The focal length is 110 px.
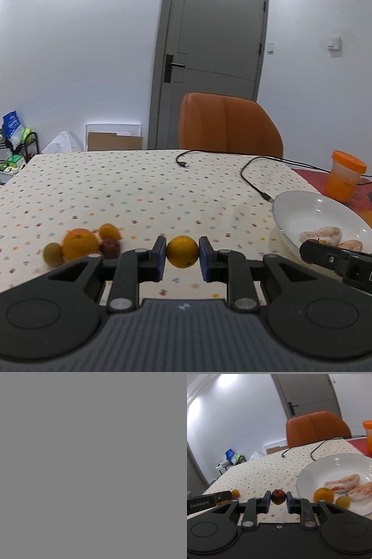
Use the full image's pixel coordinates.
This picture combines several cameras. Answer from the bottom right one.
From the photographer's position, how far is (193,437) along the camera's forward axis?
6.400 feet

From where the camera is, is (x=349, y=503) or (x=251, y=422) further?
(x=251, y=422)

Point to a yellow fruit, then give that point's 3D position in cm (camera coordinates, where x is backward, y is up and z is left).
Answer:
[342, 502], at (-14.6, -5.9, -10.5)

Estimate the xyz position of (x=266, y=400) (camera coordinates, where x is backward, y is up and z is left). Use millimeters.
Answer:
(-1442, 1052, 208)

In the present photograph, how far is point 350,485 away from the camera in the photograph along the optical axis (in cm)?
17.3

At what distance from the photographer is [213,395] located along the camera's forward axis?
1448mm

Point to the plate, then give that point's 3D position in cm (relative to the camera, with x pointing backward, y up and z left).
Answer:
(340, 465), at (-25.1, 0.4, -16.3)

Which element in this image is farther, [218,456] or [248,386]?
[218,456]

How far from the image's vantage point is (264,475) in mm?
381

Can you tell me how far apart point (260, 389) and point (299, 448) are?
1478mm

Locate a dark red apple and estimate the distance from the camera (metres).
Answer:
(278, 497), 0.126 metres

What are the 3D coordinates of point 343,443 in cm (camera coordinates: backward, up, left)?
(-40.0, 10.0, -28.2)

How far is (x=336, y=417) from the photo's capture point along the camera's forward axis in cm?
60.5

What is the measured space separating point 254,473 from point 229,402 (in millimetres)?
1802

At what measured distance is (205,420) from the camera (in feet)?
5.63

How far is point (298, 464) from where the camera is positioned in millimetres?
373

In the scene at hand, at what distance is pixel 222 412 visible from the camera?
5.277 feet

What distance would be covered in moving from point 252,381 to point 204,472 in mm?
2414

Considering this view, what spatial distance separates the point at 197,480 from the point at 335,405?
3379 millimetres

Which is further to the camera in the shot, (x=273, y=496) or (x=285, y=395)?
(x=285, y=395)
